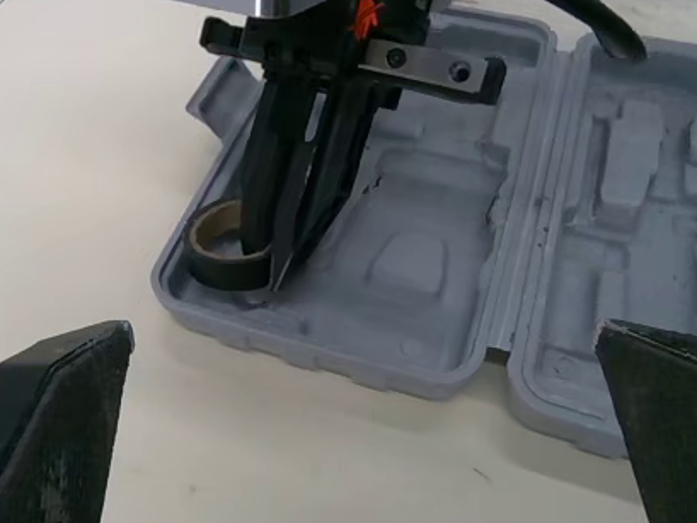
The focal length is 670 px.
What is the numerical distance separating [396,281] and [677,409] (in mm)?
166

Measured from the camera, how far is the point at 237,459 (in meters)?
0.212

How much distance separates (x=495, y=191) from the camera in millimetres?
273

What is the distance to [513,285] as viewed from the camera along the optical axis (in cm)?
23.2

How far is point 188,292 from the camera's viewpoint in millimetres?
238

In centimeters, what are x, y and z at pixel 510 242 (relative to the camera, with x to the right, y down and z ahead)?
(5.7, -0.6, 24.4)

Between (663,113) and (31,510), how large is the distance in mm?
295

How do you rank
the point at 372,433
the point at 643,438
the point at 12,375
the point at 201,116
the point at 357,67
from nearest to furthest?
the point at 12,375, the point at 643,438, the point at 357,67, the point at 372,433, the point at 201,116

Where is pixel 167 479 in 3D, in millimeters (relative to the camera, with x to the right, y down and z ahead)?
(-57, 69, 208)

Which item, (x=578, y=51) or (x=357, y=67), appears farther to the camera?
(x=578, y=51)

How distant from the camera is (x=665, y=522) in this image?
0.085 metres

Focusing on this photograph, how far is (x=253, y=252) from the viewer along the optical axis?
0.228 meters

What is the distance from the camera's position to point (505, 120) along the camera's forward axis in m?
0.290

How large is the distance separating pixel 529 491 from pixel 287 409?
8.0 centimetres

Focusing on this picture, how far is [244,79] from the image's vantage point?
11.46 inches

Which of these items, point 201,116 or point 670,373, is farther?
point 201,116

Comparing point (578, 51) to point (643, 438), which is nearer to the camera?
point (643, 438)

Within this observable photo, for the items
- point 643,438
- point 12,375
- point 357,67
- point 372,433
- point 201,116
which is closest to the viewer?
point 12,375

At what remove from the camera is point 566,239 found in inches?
9.84

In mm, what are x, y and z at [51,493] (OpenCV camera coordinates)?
(-31, 24, 67)

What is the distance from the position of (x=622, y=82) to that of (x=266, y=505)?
0.767 feet

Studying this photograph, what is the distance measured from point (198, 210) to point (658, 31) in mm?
248

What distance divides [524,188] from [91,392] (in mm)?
209
